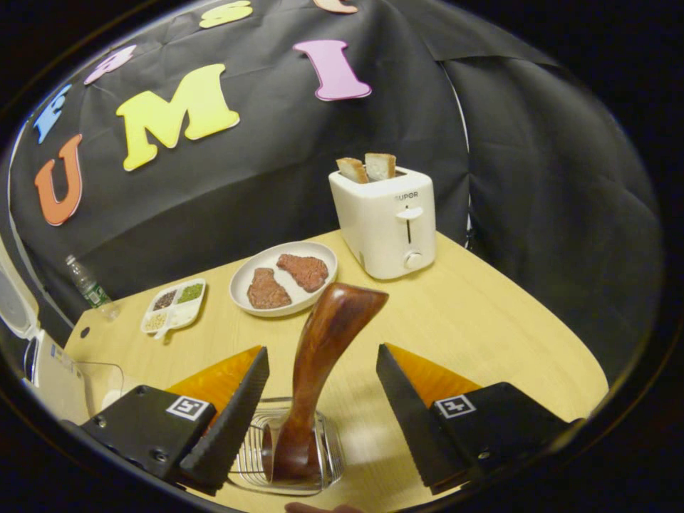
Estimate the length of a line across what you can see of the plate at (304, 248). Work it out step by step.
True size ≈ 19.8 cm
Edges: (231, 297), (337, 262)
Size in the image = √((337 - 231)² + (297 - 262)²) = 112 px
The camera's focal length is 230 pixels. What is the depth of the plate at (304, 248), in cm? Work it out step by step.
Depth = focal length · true size / size in the image = 230 · 19.8 / 112 = 40.7 cm
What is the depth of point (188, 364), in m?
0.272
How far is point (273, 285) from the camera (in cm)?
38.6
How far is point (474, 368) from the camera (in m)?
0.179
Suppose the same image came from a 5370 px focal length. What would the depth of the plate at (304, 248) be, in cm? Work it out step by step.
Depth = focal length · true size / size in the image = 5370 · 19.8 / 112 = 949.3 cm
